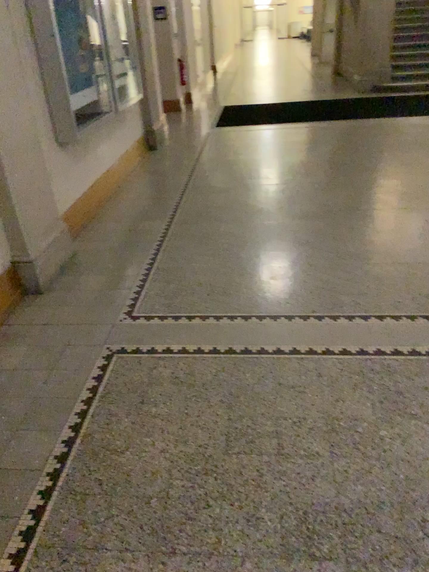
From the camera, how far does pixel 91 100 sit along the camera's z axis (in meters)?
4.37

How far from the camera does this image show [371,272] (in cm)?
306

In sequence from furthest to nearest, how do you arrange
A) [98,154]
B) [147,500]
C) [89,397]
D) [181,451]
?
[98,154] → [89,397] → [181,451] → [147,500]

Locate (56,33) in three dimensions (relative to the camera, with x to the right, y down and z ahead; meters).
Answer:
(-1.20, -1.88, 3.61)

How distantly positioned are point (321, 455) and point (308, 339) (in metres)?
0.74

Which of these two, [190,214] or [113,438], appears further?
[190,214]

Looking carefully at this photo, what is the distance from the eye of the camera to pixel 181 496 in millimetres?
1679

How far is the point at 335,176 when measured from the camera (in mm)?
4773

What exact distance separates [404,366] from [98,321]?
1.64m

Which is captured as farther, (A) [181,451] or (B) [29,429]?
(B) [29,429]

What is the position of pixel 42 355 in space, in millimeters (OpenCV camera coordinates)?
(-892, 394, 2467)

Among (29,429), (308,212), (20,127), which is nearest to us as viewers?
(29,429)

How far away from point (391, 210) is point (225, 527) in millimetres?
3157

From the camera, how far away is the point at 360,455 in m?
1.79

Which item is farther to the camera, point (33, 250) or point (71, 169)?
point (71, 169)

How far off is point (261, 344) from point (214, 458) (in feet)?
2.49

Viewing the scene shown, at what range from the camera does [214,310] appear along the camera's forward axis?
2758mm

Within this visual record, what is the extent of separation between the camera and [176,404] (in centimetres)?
210

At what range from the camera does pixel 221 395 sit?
2133 millimetres

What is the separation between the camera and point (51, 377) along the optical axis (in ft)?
7.55

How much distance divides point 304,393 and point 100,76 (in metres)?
3.74

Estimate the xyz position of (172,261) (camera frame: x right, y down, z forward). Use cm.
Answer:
(-29, -13, 336)

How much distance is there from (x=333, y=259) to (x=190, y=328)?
1219mm
